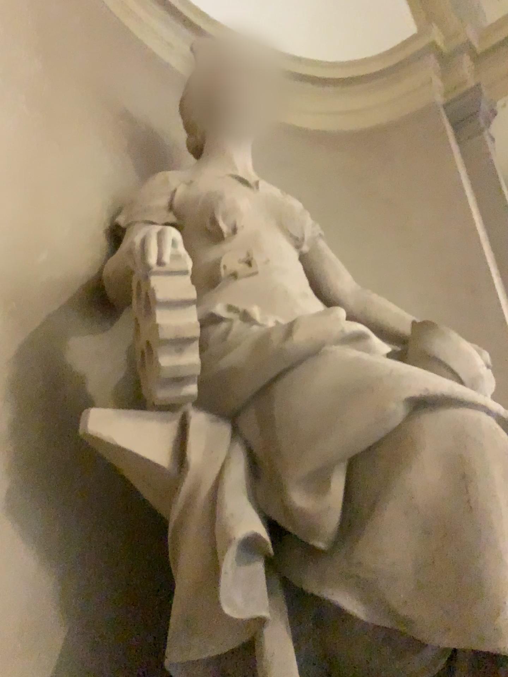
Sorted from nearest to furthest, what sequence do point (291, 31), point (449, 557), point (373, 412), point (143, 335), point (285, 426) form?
point (449, 557)
point (373, 412)
point (285, 426)
point (143, 335)
point (291, 31)

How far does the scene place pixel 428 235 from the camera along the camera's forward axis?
3676 millimetres

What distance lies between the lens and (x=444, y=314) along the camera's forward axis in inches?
136

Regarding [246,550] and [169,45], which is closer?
[246,550]

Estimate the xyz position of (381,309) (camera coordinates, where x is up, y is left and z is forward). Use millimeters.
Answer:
(119, -552, 2498)

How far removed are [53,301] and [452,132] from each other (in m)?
3.08

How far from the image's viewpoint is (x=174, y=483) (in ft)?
5.36

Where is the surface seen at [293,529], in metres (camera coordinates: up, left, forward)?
(-0.51, -0.10, 1.52)

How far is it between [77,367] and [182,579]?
35.9 inches

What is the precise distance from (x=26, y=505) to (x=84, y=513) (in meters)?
0.27

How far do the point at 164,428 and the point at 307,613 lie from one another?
25.2 inches

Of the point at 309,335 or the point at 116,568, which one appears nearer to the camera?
the point at 309,335

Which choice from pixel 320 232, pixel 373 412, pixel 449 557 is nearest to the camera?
pixel 449 557

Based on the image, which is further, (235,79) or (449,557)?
(235,79)

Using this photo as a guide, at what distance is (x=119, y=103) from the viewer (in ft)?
9.68

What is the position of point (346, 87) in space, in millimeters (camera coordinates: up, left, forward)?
(1841, -676, 4207)

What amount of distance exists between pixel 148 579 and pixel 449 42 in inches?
160

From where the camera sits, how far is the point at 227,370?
170 centimetres

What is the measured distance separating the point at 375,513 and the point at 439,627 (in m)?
0.27

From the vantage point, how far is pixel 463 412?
138cm

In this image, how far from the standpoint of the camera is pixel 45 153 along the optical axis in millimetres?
2234

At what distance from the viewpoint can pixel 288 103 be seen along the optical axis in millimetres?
4141

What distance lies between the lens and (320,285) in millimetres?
2623
